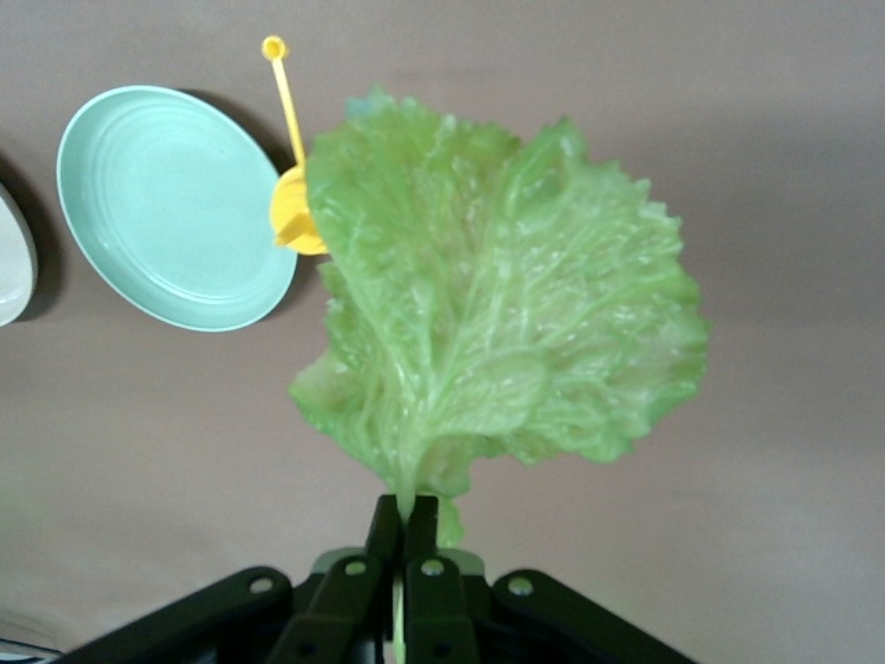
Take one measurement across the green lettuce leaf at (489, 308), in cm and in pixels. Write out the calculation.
Physical size: about 9.8 cm
Opposite edges: (332, 297), (706, 324)
Size in pixels = sqrt((706 - 332)^2 + (324 - 297)^2) = 375 px
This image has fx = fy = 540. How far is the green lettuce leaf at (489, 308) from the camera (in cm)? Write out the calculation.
Distance from the camera = focal length * physical size / size in pixels = 540 * 9.8 / 375 = 14.1 cm
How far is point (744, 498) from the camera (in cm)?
50.8
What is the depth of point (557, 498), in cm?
54.3
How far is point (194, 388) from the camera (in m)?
0.543
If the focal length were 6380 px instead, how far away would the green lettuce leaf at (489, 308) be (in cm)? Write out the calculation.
Distance from the camera = focal length * physical size / size in pixels = 6380 * 9.8 / 375 = 166.7 cm
